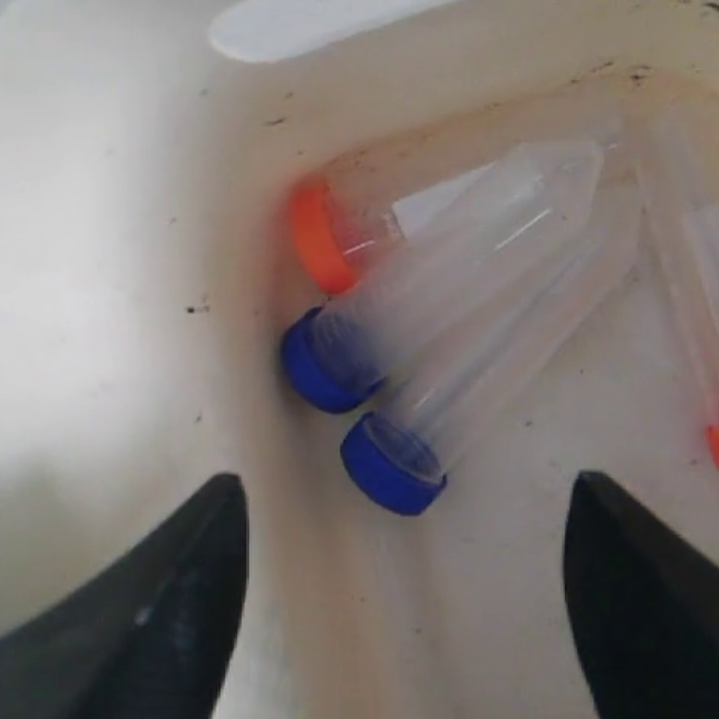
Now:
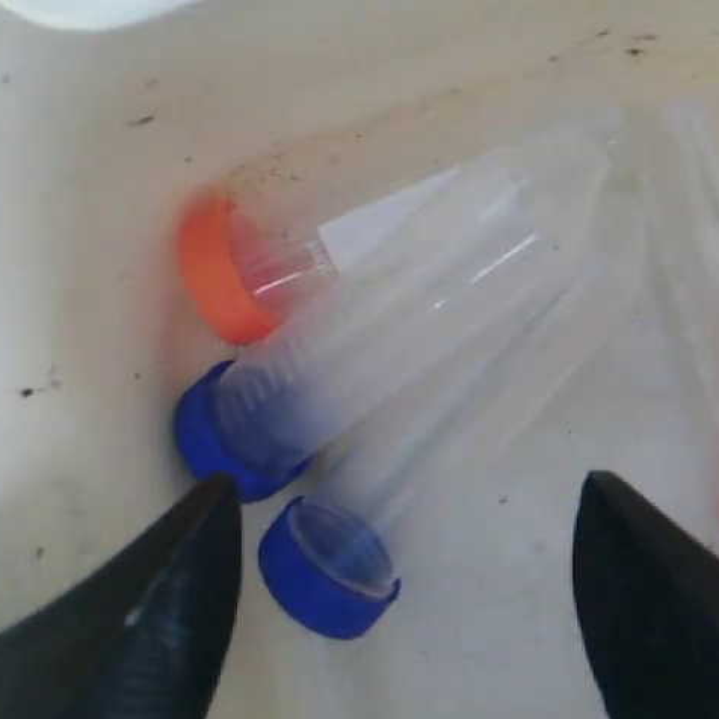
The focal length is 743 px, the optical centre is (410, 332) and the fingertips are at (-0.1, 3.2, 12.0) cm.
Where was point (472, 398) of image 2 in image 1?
[504, 340]
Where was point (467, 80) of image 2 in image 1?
[508, 96]
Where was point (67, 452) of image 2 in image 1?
[214, 356]
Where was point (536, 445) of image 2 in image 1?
[555, 381]
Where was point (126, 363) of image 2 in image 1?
[249, 301]
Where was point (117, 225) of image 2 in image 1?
[251, 197]
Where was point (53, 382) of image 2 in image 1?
[206, 306]
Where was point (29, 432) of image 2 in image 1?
[190, 340]
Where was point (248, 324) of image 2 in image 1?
[339, 276]
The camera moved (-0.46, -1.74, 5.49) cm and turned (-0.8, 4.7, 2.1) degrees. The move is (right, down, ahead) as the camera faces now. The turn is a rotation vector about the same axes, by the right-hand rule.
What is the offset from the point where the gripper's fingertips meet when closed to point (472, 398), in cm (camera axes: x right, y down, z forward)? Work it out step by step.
Match in image 1: (504, 340)
Lens distortion: small
Corrected for the turn = (504, 340) rotated by (0.8, -4.7, -2.1) degrees = (443, 327)
Shift in y = 327 - 398 = -71 px
Pixels from centre = 327 - 332 = -5 px
Depth = (focal length * move down - pixels from centre * move ahead) / shift = (743 * (-1.74) - (-5) * 5.49) / (-71) = (-1292.82 - (-27.45)) / (-71) = -1265.37 / (-71) = 17.8 cm
Right of the camera = (x - centre x) * depth / focal length = (472 - 410) * 17.8 / 743 = 1.5 cm
Down from the camera = (y - centre y) * depth / focal length = (398 - 332) * 17.8 / 743 = 1.6 cm
Offset = (right, down, depth) - fingertips = (1.5, 1.6, 17.8) - (-0.1, 3.2, 12.0) = (1.6, -1.6, 5.8) cm
Is that point where the fingertips would close? no
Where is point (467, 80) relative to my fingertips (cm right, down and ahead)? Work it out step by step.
Match in image 1: (508, 96)
Lens distortion: small
Corrected for the turn = (508, 96) rotated by (0.8, -4.7, -2.1) degrees = (438, 84)
Shift in x = 438 - 467 = -29 px
Pixels from centre = 438 - 410 = 28 px
Depth = (focal length * move right - pixels from centre * move ahead) / shift = (743 * (-0.46) - 28 * 5.49) / (-29) = (-341.78 - 153.72) / (-29) = -495.5 / (-29) = 17.1 cm
Right of the camera = (x - centre x) * depth / focal length = (467 - 410) * 17.1 / 743 = 1.3 cm
Down from the camera = (y - centre y) * depth / focal length = (80 - 332) * 17.1 / 743 = -5.8 cm
Offset = (right, down, depth) - fingertips = (1.3, -5.8, 17.1) - (-0.1, 3.2, 12.0) = (1.4, -9.0, 5.1) cm
Is that point where the fingertips would close? no
